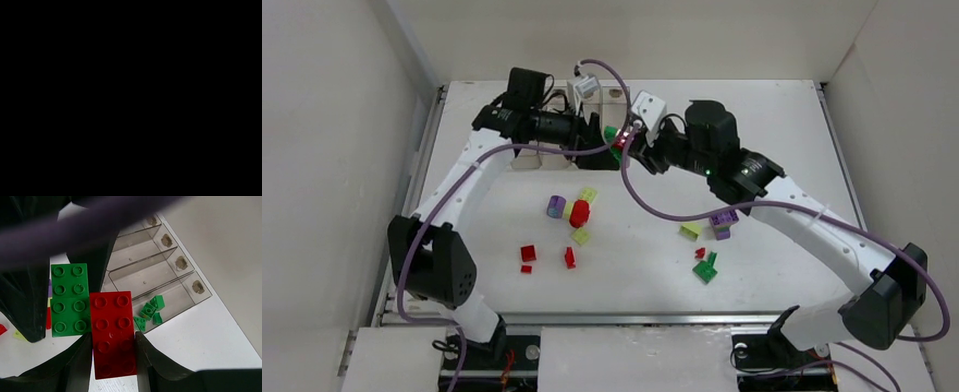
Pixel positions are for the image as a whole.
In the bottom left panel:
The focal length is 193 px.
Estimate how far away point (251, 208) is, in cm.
41.7
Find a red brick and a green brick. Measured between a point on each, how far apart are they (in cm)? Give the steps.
Red brick: at (112, 334), depth ≈ 14.0 cm
Green brick: at (69, 301), depth ≈ 15.6 cm
Offset across the image ≈ 4.4 cm
Depth offset = 15.6 − 14.0 = 1.6 cm
Straight-line distance = √(offset across the image² + depth offset²) = √(4.4² + 1.6²) = 4.7 cm
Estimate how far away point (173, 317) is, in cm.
50.5
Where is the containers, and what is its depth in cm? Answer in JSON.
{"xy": [159, 266], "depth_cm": 55.2}
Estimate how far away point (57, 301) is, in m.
0.153
